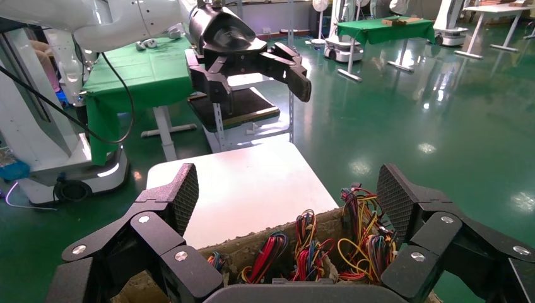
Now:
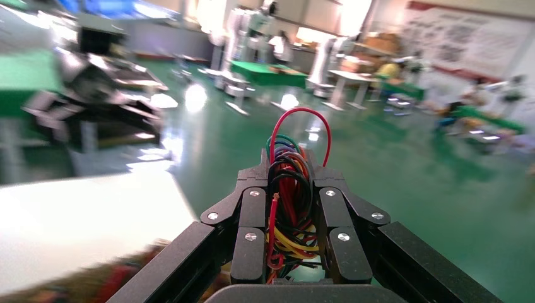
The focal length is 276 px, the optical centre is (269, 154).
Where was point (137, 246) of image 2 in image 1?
[272, 216]
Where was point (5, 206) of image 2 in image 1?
[166, 179]
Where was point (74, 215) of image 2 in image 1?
[215, 187]
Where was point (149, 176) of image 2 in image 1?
[273, 148]
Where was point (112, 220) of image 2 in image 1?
[247, 191]
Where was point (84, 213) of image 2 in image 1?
[222, 184]
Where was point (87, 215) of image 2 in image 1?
[225, 187]
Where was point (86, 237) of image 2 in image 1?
[227, 207]
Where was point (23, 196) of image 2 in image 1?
[176, 171]
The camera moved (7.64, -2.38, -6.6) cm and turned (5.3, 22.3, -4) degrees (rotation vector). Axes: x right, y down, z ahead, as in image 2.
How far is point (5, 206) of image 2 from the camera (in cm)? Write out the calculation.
Match in image 1: (166, 179)
Lens distortion: small
Without the rotation = (166, 179) rotated by (-5.3, -22.3, 4) degrees = (8, 202)
Disparity in y = 202 - 206 = -4 px, too small to triangulate
Depth by eye ≈ 84.9 cm
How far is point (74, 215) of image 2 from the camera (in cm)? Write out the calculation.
Match in image 1: (215, 187)
Lens distortion: small
Without the rotation = (215, 187) rotated by (-5.3, -22.3, 4) degrees = (81, 213)
Disparity in x = 81 - 74 = 7 px, too small to triangulate
Depth by eye ≈ 87.5 cm
